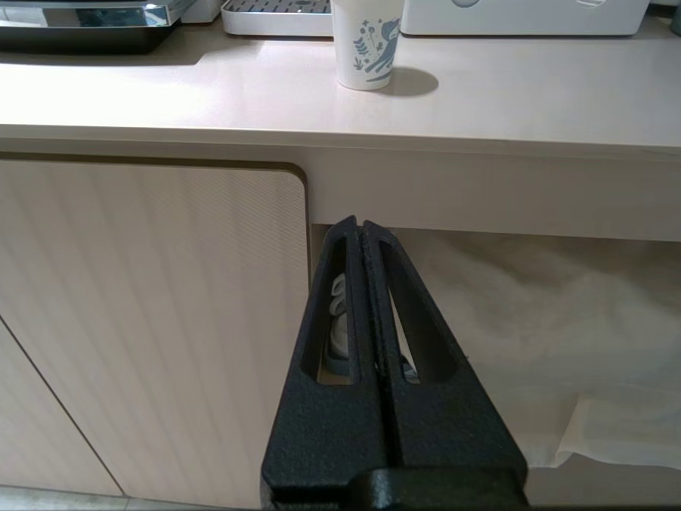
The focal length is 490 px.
**Question:** Find a pale cabinet door and give the pixel. (Use "absent" if it's out of view.)
**Answer:** (82, 320)

**Question:** Compute the depth of the point at (131, 495) in camera coordinates. Report lengths in cm.
**Answer:** About 100.0 cm from the camera.

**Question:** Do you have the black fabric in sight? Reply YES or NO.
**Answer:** NO

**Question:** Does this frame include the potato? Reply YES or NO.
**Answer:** NO

